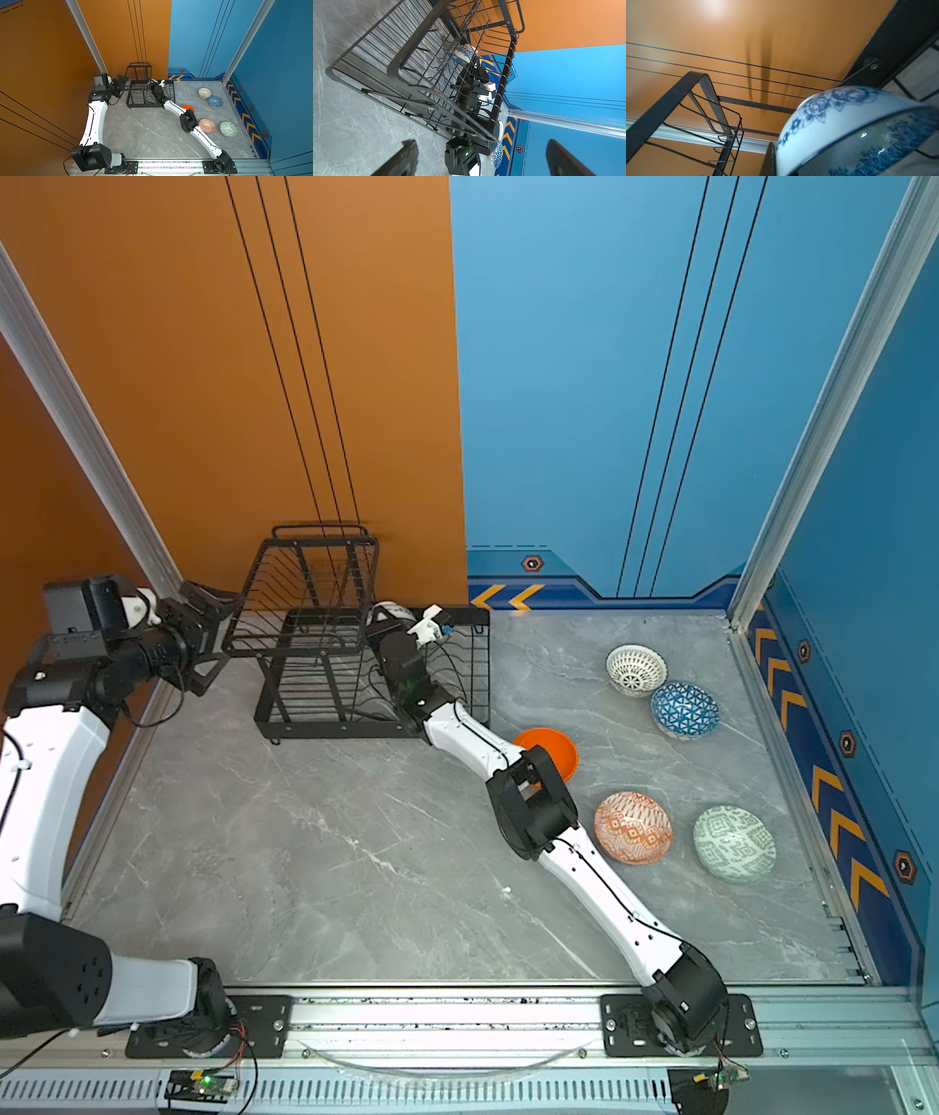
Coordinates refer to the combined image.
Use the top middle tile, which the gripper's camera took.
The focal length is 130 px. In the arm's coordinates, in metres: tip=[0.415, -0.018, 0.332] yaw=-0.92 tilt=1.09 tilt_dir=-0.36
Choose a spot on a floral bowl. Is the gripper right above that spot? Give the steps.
Floral bowl: at (465, 53)
Spot straight below the gripper: (342, 102)
Error right in the image ~ 0.222 m
Error up in the image ~ 0.107 m
Image right, in the arm's axes = (cos(yaw), sin(yaw)) = (cos(-0.92), sin(-0.92)) = (0.606, -0.796)
Image up, in the arm's axes = (-sin(yaw), cos(yaw)) = (0.796, 0.606)
Move = error right * image right + error up * image up = 0.222 * (0.606, -0.796) + 0.107 * (0.796, 0.606) = (0.220, -0.112) m
Target = tip + move = (0.415, -0.018) + (0.220, -0.112) = (0.635, -0.130) m
Length of the move = sqrt(0.220**2 + (-0.112)**2) = 0.247 m
Lined up (within 0.02 m)? 0.247 >= 0.02, so no
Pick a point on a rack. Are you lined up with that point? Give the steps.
Rack: at (421, 53)
Spot straight below the gripper: (342, 102)
Error right in the image ~ 0.163 m
Error up in the image ~ 0.110 m
Image right, in the arm's axes = (cos(yaw), sin(yaw)) = (cos(-0.92), sin(-0.92)) = (0.606, -0.796)
Image up, in the arm's axes = (-sin(yaw), cos(yaw)) = (0.796, 0.606)
Move = error right * image right + error up * image up = 0.163 * (0.606, -0.796) + 0.110 * (0.796, 0.606) = (0.186, -0.063) m
Target = tip + move = (0.415, -0.018) + (0.186, -0.063) = (0.601, -0.081) m
Length of the move = sqrt(0.186**2 + (-0.063)**2) = 0.196 m
Lined up (within 0.02 m)? 0.196 >= 0.02, so no
